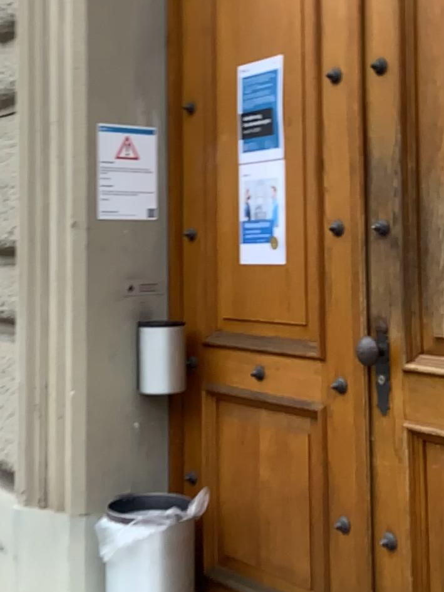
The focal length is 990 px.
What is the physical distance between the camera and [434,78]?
91.4 inches

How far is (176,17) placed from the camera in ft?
10.2

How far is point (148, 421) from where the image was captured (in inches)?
125

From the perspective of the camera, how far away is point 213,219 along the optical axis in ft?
9.95

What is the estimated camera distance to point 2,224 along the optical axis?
11.5 ft

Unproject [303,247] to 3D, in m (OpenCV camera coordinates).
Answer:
(0.22, -0.13, 2.70)

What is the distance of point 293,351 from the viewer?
2758 mm

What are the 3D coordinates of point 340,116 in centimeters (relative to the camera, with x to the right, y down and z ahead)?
(31, -47, 257)

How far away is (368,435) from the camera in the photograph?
2.47 m

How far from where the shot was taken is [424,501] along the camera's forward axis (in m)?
2.41

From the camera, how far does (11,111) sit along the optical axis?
3.41 m

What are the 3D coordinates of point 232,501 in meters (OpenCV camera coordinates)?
(0.03, 0.60, 3.02)
